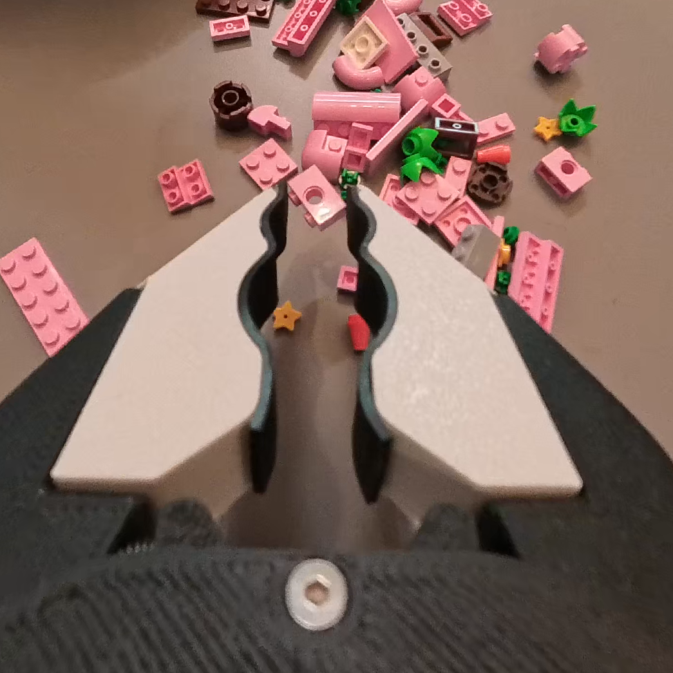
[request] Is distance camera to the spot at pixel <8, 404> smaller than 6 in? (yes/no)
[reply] Yes
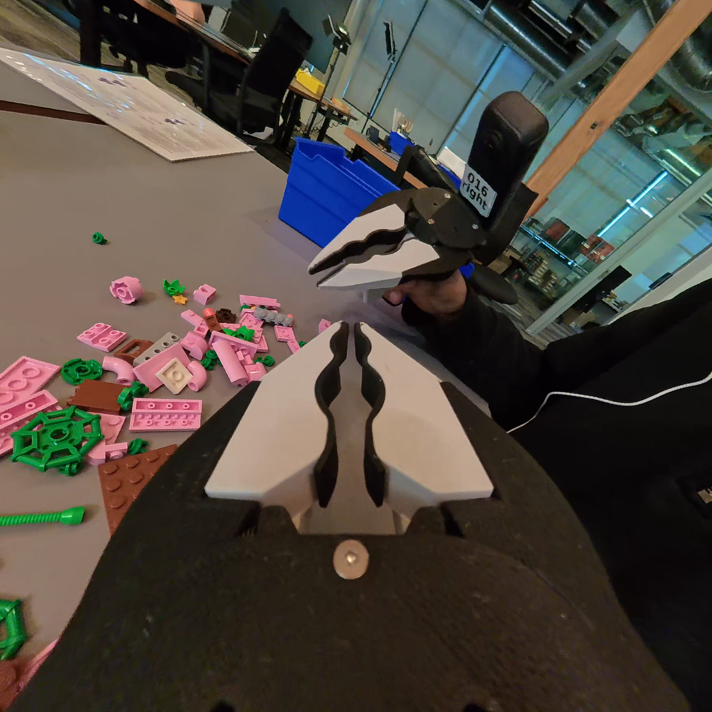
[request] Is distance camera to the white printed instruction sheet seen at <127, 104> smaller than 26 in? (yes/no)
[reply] Yes
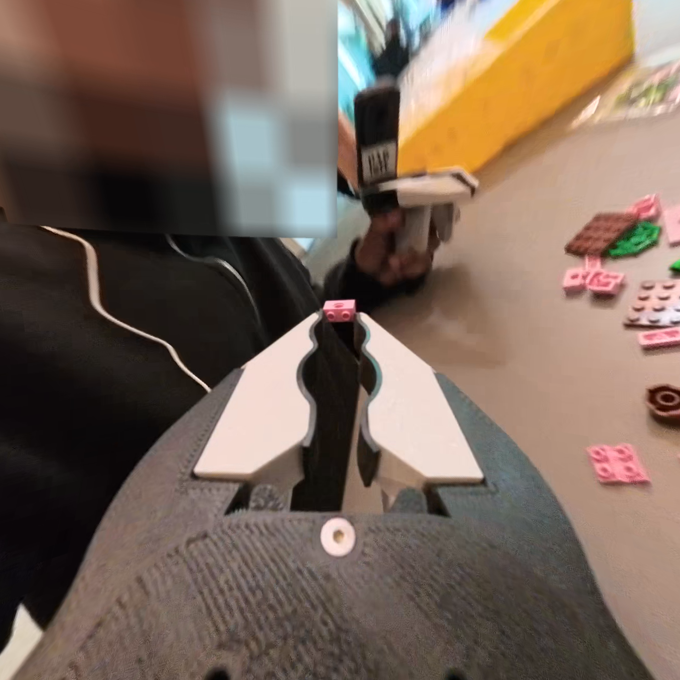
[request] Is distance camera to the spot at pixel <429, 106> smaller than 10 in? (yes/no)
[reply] No
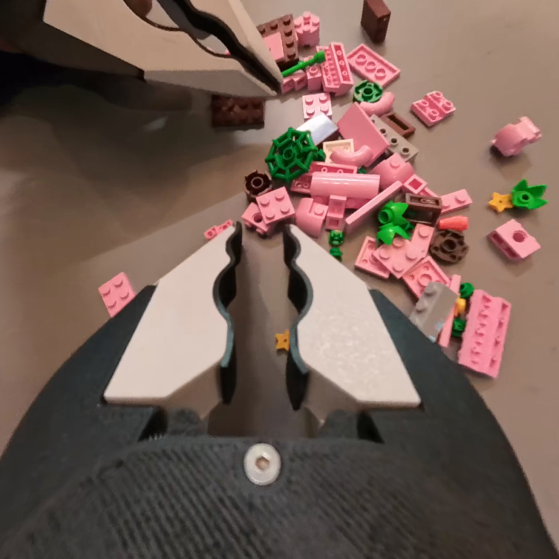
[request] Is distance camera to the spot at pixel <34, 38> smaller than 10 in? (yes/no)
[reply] Yes
